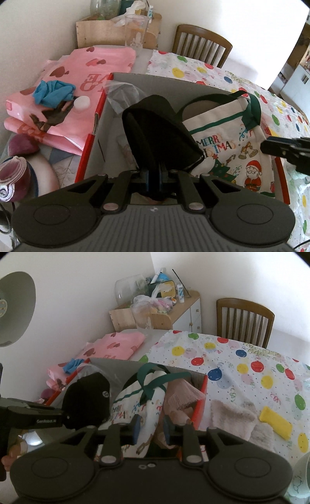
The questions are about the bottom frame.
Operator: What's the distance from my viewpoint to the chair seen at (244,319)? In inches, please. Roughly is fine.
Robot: Depth: 33 in.
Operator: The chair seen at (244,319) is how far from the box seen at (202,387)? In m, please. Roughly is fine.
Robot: approx 1.00 m
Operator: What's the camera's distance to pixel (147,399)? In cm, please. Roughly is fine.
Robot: Roughly 18 cm from the viewpoint.
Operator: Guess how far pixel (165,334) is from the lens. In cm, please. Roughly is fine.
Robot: Looks like 54 cm.
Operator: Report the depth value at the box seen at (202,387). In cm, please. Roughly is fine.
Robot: 20 cm from the camera.
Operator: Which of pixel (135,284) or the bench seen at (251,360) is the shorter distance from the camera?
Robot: The bench seen at (251,360) is the nearer one.
